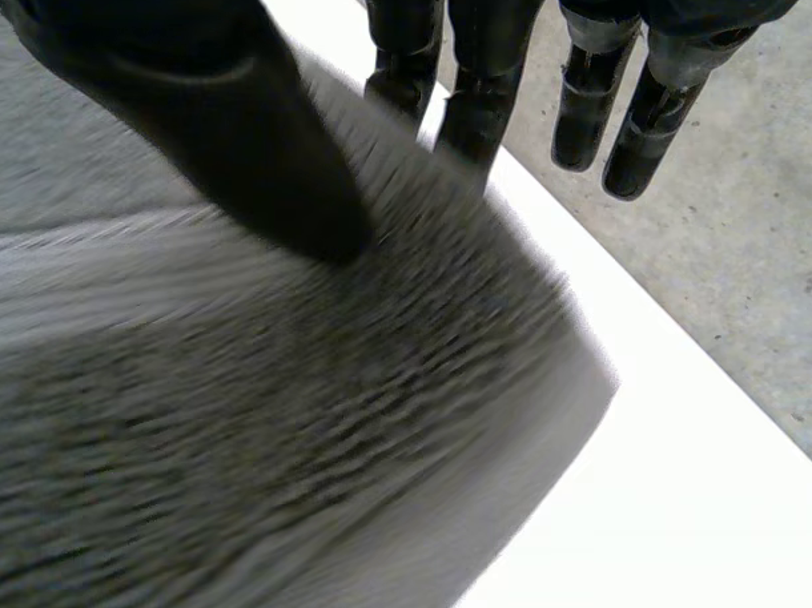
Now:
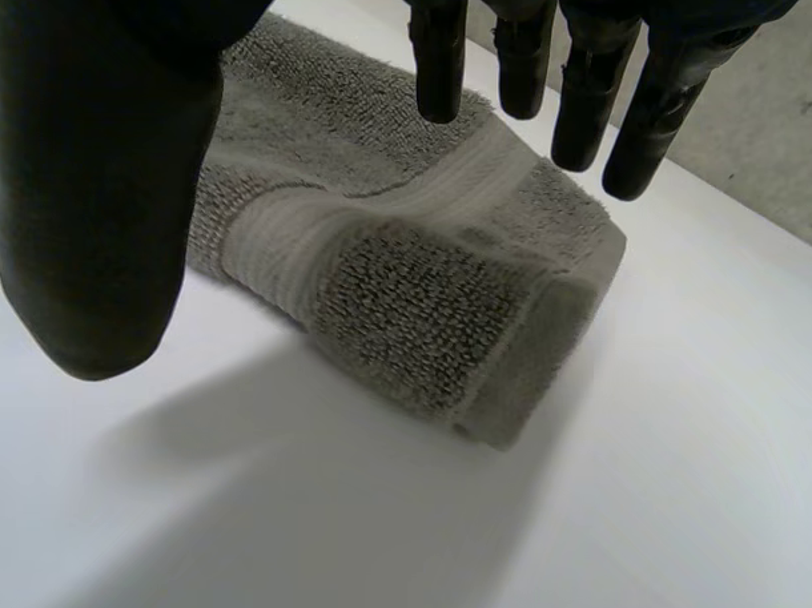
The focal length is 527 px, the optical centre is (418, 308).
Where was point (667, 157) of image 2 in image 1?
[653, 296]
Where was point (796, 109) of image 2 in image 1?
[801, 285]
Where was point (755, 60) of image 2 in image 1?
[767, 220]
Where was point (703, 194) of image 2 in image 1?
[682, 350]
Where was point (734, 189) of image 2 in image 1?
[717, 351]
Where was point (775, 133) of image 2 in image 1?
[774, 304]
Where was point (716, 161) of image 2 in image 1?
[705, 316]
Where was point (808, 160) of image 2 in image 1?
[804, 343]
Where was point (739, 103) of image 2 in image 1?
[742, 260]
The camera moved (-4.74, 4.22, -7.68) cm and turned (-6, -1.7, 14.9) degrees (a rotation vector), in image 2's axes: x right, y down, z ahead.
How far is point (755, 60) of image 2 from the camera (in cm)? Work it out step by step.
In image 1: (767, 220)
Lens distortion: small
Corrected for the turn = (767, 220) rotated by (6, 1.7, -14.9) degrees = (758, 66)
Shift in y = 66 - 60 = 6 px, too small to triangulate
Estimated depth ≈ 51.6 cm
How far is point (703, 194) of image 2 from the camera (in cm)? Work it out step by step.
In image 1: (682, 350)
Lens distortion: small
Corrected for the turn = (682, 350) rotated by (6, 1.7, -14.9) degrees = (698, 223)
Shift in y = 223 - 194 = 29 px
Pixels from centre = 223 - 308 = -85 px
Depth = (focal length · move down - pixels from centre · move ahead) / shift = (527 · 4.22 - (-85) · (-7.68)) / 29 = (2223.94 - 652.8) / 29 = 1571.14 / 29 = 54.2 cm
